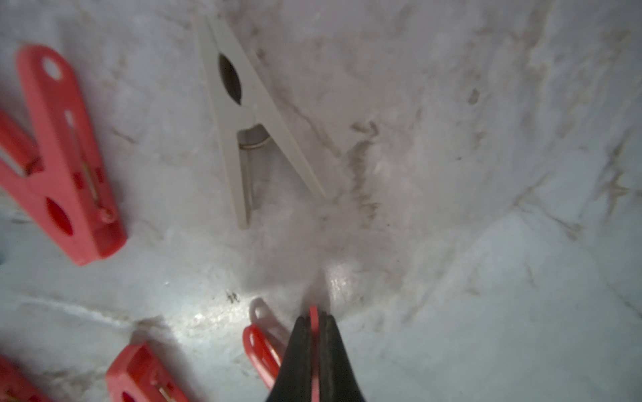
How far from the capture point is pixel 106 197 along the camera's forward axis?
0.072 metres

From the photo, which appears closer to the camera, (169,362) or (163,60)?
(163,60)

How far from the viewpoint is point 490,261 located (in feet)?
0.324

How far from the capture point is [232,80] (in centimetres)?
6.1

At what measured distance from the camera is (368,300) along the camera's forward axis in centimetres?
9.8

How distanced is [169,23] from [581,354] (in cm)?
23.1

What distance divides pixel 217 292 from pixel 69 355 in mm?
66

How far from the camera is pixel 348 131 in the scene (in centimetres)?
7.8

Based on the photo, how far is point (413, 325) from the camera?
0.104 meters

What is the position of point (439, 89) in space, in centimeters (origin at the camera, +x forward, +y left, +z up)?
(7.7, -4.2, 3.5)

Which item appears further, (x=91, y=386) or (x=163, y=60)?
(x=91, y=386)

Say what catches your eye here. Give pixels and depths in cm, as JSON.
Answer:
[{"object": "red clothespin", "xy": [260, 342], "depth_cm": 9.6}]

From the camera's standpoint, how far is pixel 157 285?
8.7 centimetres

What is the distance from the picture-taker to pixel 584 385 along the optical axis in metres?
0.129

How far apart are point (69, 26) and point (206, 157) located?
47 millimetres

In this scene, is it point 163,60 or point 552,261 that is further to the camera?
point 552,261

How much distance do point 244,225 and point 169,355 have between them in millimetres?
70

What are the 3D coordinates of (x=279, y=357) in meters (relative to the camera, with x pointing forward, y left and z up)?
(0.101, 0.017, -0.066)
